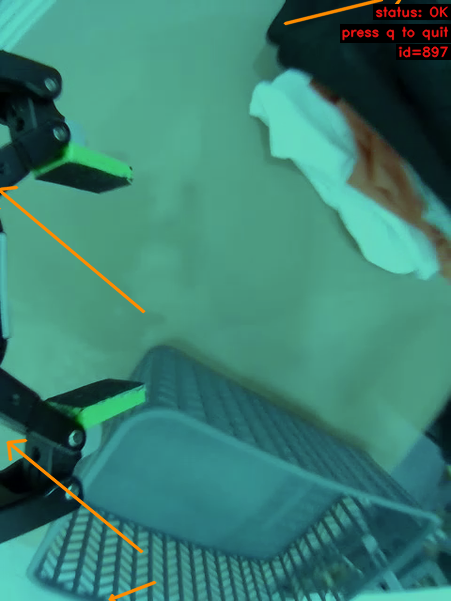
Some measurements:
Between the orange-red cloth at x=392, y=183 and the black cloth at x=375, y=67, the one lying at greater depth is the orange-red cloth.
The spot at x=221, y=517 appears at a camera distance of 0.322 m.
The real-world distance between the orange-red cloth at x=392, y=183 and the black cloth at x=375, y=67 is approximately 0.081 m.
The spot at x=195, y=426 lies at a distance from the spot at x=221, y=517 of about 0.240 m.
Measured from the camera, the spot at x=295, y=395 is 0.304 m away.
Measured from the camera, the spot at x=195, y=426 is 0.160 m away.
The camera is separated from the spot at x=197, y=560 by 0.306 m.
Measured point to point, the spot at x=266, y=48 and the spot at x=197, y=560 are 0.520 m apart.
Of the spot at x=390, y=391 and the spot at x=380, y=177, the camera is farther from the spot at x=390, y=391.
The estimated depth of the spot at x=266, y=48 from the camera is 0.236 m.
